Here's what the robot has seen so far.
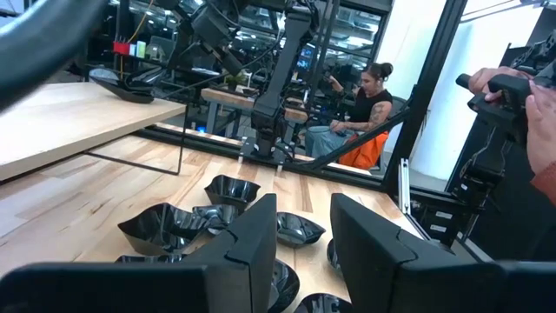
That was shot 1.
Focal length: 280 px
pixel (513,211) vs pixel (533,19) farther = pixel (533,19)
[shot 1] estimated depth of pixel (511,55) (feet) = 7.6
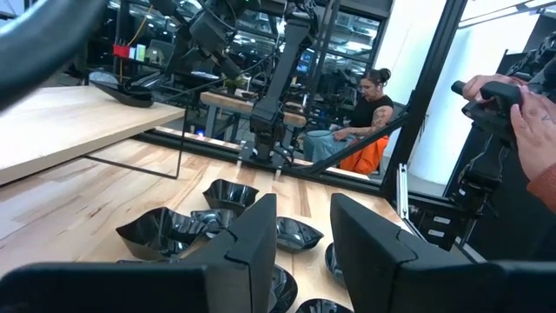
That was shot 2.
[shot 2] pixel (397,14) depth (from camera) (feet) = 12.5
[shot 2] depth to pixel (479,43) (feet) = 10.8
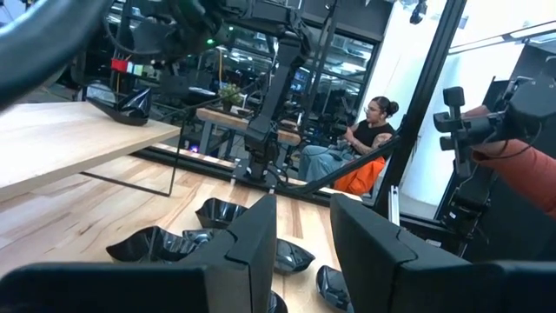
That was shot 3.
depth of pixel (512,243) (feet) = 6.2
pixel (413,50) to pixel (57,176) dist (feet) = 13.9
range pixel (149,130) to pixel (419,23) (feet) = 13.6
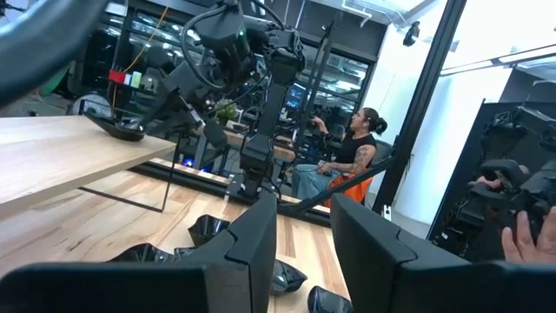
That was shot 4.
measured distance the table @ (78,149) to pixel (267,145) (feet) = 1.4
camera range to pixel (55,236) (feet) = 1.4
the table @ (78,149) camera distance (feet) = 1.2
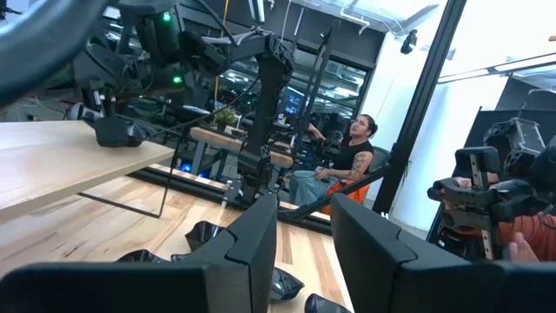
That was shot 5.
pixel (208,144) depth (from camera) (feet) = 6.9
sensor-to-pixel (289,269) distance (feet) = 1.8
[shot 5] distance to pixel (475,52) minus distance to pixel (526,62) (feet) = 1.6
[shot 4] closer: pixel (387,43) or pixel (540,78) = pixel (540,78)
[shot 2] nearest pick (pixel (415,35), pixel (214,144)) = pixel (214,144)
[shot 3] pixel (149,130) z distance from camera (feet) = 1.6
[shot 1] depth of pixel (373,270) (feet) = 0.2
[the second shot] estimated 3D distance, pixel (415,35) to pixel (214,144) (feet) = 12.3
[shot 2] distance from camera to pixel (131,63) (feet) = 12.8
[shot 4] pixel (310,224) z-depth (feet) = 2.5
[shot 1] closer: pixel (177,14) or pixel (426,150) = pixel (177,14)
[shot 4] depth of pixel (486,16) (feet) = 10.2
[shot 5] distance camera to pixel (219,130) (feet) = 7.8
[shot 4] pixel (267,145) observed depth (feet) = 2.4
